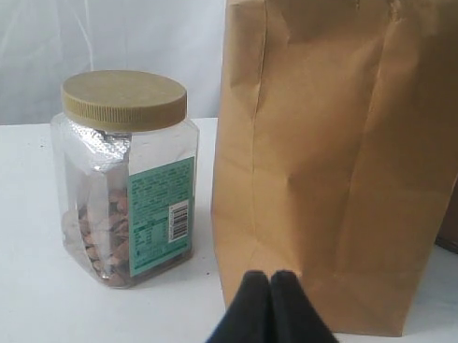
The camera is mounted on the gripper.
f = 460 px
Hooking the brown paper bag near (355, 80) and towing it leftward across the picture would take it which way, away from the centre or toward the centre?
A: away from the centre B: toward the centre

B: toward the centre

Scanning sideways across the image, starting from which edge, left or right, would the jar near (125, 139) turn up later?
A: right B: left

A: right

